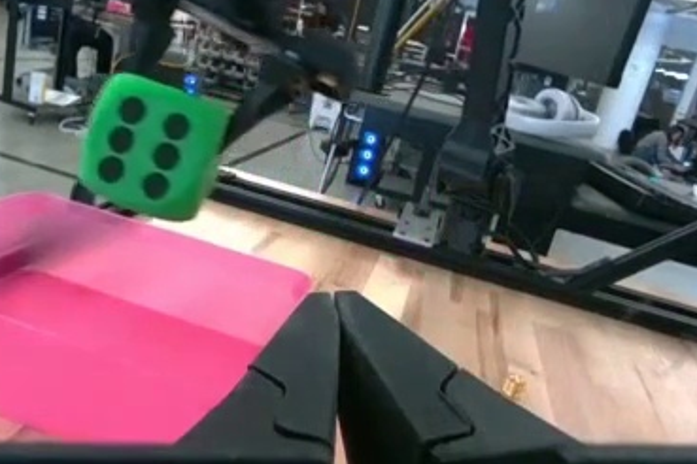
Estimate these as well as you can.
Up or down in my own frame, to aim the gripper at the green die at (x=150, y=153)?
Down
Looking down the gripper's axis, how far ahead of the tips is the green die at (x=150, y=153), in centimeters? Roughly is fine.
27 centimeters
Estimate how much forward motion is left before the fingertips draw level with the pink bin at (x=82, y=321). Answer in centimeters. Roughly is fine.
31 centimeters
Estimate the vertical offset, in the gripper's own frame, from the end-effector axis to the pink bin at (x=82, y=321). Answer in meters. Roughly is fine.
Down 0.18 meters
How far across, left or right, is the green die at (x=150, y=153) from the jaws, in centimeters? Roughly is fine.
Left 9 centimeters
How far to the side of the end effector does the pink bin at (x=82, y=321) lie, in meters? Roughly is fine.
Left 0.16 meters
